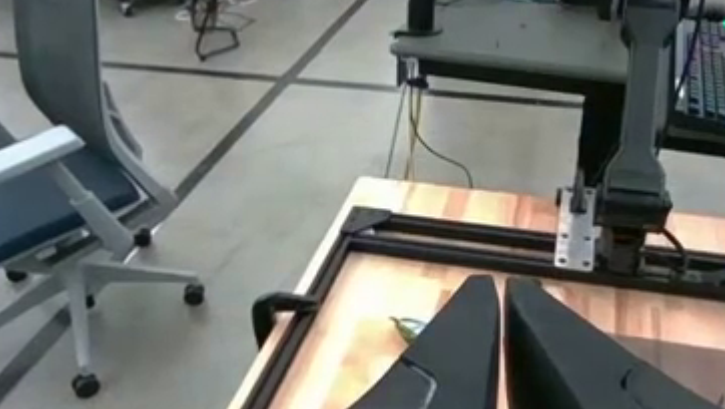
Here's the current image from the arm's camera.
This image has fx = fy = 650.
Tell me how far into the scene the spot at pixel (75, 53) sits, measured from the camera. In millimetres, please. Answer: approximately 1609 mm
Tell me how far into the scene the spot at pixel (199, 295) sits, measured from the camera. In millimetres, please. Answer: approximately 2058 mm
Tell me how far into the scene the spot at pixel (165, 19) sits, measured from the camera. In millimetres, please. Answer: approximately 4080 mm
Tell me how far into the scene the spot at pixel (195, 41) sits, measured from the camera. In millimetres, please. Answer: approximately 3780 mm
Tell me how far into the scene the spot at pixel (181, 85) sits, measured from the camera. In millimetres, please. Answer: approximately 3347 mm
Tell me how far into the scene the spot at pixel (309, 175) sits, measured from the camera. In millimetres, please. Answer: approximately 2602 mm
